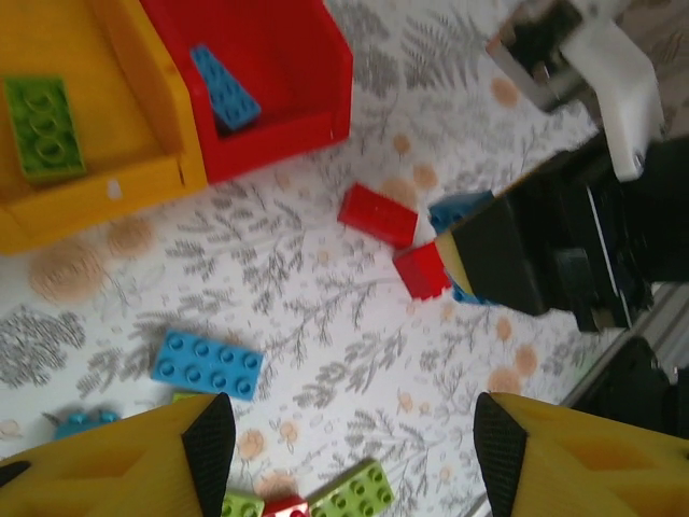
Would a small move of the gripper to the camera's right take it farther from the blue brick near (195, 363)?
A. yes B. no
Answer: A. yes
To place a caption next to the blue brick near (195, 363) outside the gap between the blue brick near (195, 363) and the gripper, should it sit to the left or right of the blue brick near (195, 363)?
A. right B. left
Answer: B. left
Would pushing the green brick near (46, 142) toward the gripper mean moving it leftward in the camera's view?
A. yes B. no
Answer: B. no
